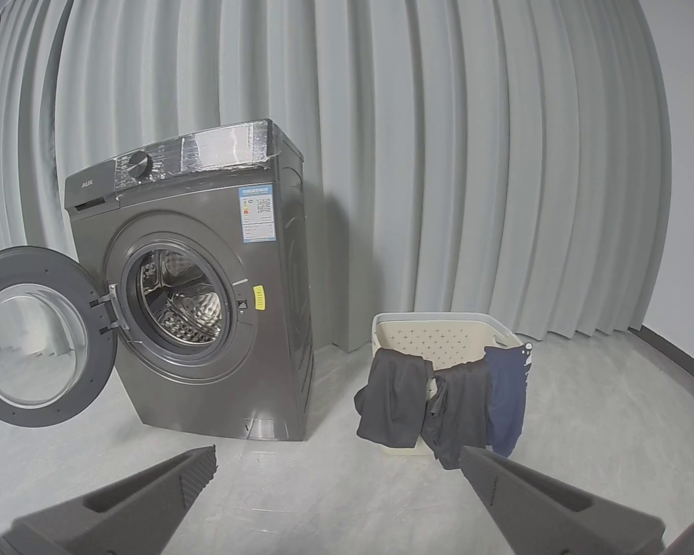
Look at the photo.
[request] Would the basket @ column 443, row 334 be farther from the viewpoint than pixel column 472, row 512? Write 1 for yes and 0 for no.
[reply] 1
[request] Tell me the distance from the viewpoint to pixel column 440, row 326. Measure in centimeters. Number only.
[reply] 78.1
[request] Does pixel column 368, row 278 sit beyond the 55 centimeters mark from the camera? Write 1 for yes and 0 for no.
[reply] 1
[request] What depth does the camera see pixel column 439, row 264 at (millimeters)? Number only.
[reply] 1101
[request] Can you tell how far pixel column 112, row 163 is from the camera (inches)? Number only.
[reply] 17.8
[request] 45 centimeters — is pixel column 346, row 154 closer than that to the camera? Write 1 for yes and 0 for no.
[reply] 0
